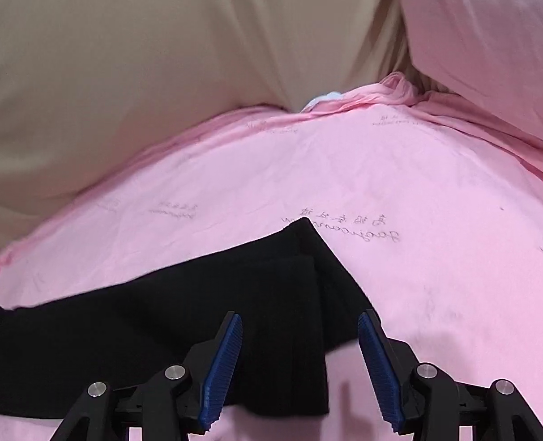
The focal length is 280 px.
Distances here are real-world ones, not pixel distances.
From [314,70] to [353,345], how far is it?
41.6cm

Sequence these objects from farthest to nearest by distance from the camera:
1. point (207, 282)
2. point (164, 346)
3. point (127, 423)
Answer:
point (207, 282) → point (164, 346) → point (127, 423)

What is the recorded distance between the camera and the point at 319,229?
23.9cm

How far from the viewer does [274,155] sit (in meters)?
0.371

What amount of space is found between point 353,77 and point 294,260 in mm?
374

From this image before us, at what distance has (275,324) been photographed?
168 millimetres

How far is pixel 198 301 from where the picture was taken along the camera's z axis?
0.201 m

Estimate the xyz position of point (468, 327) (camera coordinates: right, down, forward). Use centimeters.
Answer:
(12.0, 6.3, 13.0)

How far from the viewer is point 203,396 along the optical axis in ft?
0.219

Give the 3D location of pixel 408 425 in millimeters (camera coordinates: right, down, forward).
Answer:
(35, 54, 52)

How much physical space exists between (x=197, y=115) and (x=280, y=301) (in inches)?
16.11

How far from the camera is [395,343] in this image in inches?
3.33

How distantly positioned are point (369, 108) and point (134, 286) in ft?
1.326

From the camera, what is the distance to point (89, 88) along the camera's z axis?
13.49 inches

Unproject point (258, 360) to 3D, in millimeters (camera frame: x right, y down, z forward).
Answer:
(-9, 83, 151)

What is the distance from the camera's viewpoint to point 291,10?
0.337 metres

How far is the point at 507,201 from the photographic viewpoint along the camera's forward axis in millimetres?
191

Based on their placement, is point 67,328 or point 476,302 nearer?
point 476,302

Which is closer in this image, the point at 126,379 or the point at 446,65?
the point at 126,379

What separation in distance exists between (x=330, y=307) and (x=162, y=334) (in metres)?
0.126

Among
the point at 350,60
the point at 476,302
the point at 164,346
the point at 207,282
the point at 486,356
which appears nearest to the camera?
the point at 486,356

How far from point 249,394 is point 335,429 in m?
0.054

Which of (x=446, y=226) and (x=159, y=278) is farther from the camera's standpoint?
(x=159, y=278)
